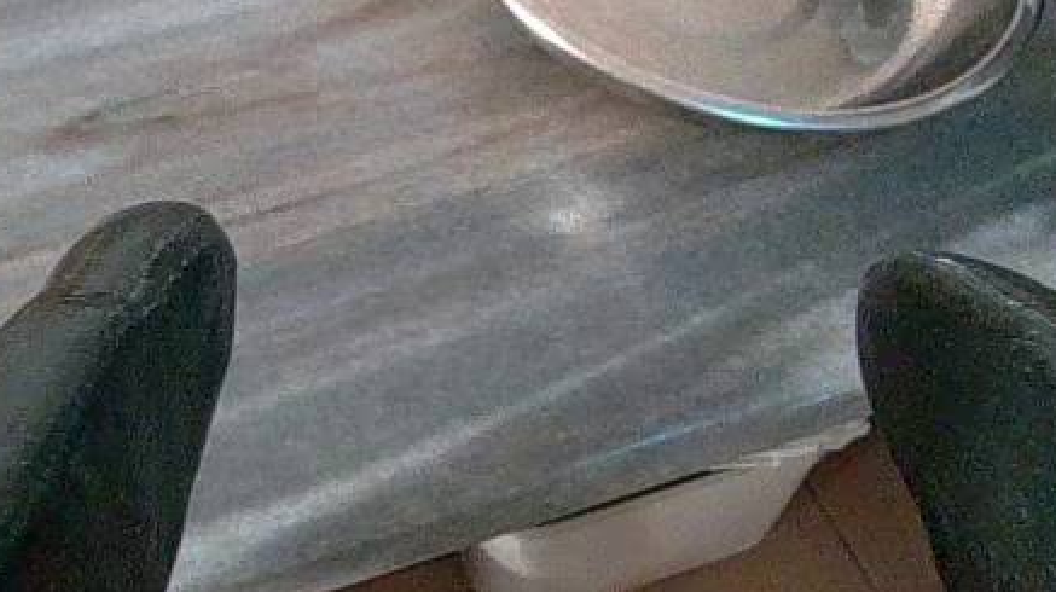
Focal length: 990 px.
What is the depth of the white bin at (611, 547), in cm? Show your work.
Real size: about 27.4 cm
Endpoints: (476, 591), (798, 487)
Apparent size = sqrt((798 - 476)^2 + (591 - 487)^2) = 338 px
Depth = focal length * real size / apparent size = 990 * 27.4 / 338 = 80.3 cm
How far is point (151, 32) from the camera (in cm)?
24.6
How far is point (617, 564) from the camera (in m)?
0.78
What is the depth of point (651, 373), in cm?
17.7
